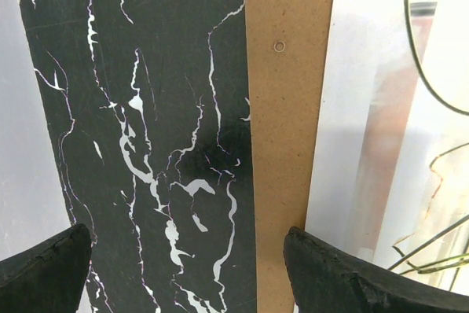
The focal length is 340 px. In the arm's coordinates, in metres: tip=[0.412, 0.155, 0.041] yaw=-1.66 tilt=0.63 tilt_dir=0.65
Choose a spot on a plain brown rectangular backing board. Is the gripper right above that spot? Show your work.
Plain brown rectangular backing board: pixel (287, 23)
Spot straight below the gripper: (209, 209)
Offset right in the image: about 0.030 m
Offset up in the image: about 0.083 m
Image right, in the arm's axes = (cos(yaw), sin(yaw)) = (cos(-1.66), sin(-1.66)) = (-0.089, -0.996)
Image up, in the arm's axes = (-sin(yaw), cos(yaw)) = (0.996, -0.089)
Move = offset right * image right + offset up * image up = 0.030 * (-0.089, -0.996) + 0.083 * (0.996, -0.089) = (0.080, -0.037) m
Goal = tip + move = (0.412, 0.155) + (0.080, -0.037) = (0.492, 0.118) m
Distance to move = sqrt(0.080^2 + (-0.037)^2) = 0.088 m
Lined up (within 0.02 m)? 0.088 >= 0.02, so no
